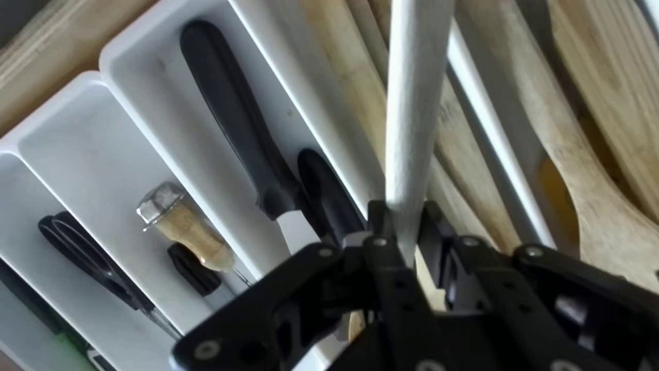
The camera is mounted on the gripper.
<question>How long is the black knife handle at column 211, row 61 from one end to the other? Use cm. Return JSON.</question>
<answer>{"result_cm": 13}</answer>
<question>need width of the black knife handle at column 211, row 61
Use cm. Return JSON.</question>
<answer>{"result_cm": 3}</answer>
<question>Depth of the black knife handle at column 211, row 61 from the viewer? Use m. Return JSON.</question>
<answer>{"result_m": 0.24}</answer>
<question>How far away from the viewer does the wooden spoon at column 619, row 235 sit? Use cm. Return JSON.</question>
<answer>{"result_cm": 21}</answer>
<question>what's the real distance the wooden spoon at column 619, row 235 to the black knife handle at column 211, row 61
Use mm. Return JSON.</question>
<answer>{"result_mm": 263}</answer>
